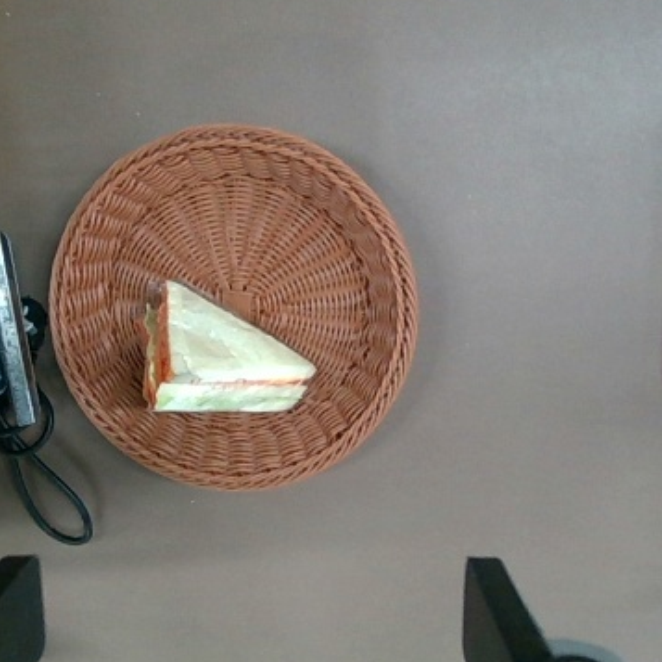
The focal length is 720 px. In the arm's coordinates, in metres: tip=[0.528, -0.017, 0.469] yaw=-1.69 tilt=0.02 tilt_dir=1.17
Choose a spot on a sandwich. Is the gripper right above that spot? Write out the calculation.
Sandwich: at (219, 356)
Going straight down, the gripper lands at: (304, 314)
Offset right in the image: about -0.062 m
Offset up in the image: about -0.022 m
Image right, in the arm's axes = (cos(yaw), sin(yaw)) = (cos(-1.69), sin(-1.69)) = (-0.119, -0.993)
Image up, in the arm's axes = (-sin(yaw), cos(yaw)) = (0.993, -0.119)
Move = offset right * image right + offset up * image up = -0.062 * (-0.119, -0.993) + (-0.022) * (0.993, -0.119) = (-0.014, 0.064) m
Target = tip + move = (0.528, -0.017) + (-0.014, 0.064) = (0.514, 0.047) m
Length of the move = sqrt((-0.014)^2 + 0.064^2) = 0.066 m
Lined up (within 0.02 m)? 0.066 >= 0.02, so no
